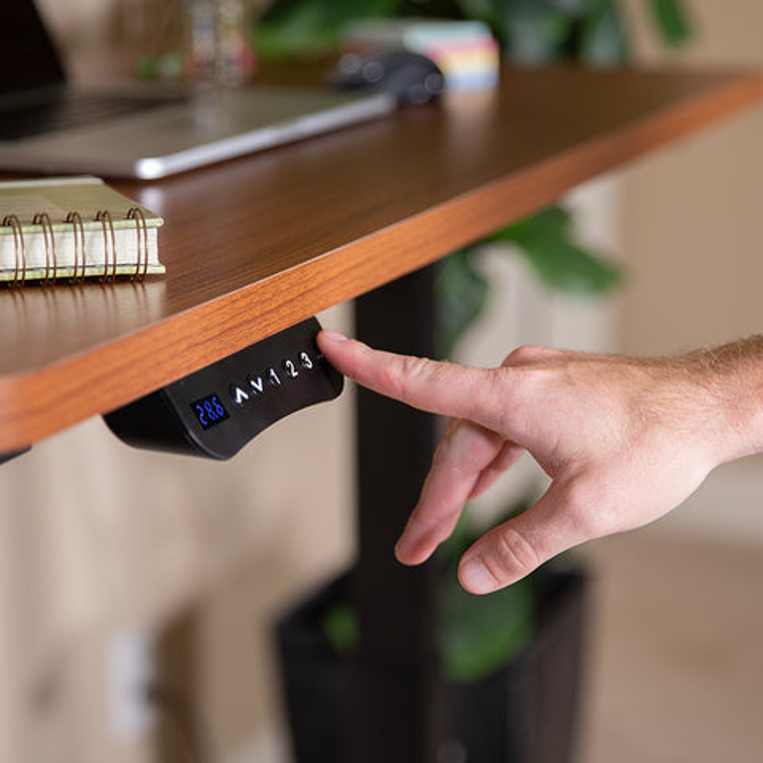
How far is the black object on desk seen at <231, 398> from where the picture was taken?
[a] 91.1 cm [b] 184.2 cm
a
